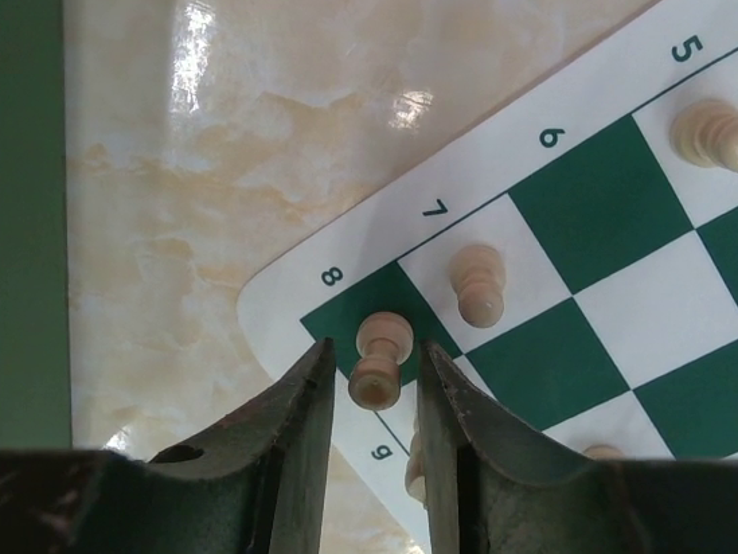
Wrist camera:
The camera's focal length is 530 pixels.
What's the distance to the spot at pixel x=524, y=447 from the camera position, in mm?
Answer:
About 73mm.
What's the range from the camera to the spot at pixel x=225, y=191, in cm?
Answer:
That's 15.9cm.
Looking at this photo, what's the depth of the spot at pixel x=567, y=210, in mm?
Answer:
The camera is 143mm from the spot at pixel x=567, y=210.
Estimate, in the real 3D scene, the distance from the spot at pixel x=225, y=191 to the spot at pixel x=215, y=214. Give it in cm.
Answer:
0.8cm
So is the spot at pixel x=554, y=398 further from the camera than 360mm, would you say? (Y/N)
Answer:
N
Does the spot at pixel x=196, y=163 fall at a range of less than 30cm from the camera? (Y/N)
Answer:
Y
